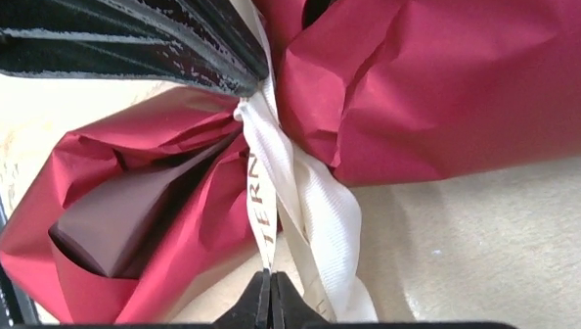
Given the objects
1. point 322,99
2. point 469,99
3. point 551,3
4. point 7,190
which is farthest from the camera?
point 7,190

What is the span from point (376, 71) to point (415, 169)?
0.108ft

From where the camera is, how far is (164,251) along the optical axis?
164 mm

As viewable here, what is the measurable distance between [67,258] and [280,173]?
95mm

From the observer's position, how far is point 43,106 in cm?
30.1

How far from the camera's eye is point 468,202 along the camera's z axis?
15.7 centimetres

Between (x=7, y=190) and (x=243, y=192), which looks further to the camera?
(x=7, y=190)

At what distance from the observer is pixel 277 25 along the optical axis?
0.139 meters

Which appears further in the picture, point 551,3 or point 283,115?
point 283,115

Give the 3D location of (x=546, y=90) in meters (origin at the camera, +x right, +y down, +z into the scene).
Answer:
(0.057, -0.016, 0.096)

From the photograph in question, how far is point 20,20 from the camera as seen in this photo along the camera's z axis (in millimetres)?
101

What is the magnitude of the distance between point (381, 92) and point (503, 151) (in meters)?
0.036

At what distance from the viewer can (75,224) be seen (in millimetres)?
162

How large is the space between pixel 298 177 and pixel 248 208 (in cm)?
2.4

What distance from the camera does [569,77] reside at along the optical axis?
0.091 meters

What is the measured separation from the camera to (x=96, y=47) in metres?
0.123

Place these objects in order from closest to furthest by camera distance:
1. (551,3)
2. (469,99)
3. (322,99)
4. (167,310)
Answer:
1. (551,3)
2. (469,99)
3. (322,99)
4. (167,310)

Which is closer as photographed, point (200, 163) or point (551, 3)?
point (551, 3)

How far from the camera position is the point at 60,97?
0.289 meters

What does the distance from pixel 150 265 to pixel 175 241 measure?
0.018m

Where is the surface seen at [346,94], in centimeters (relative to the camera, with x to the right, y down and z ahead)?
(1.7, -2.1, 13.0)

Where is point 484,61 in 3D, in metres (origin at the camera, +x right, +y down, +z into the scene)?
(0.043, -0.023, 0.095)

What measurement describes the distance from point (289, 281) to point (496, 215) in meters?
0.079
